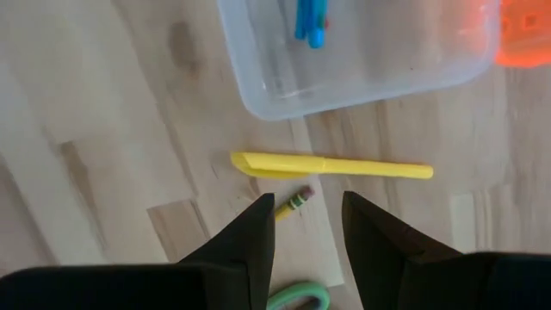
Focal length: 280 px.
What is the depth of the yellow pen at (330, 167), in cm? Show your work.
True size ~ 13.8 cm
Edge pixels: (233, 163), (433, 173)
Apparent size = sqrt((433 - 233)**2 + (173 - 163)**2) = 200 px
Distance from the camera = focal length * true size / apparent size = 280 * 13.8 / 200 = 19.3 cm
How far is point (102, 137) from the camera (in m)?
0.20
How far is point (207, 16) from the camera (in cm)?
17.5
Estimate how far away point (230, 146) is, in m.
0.20
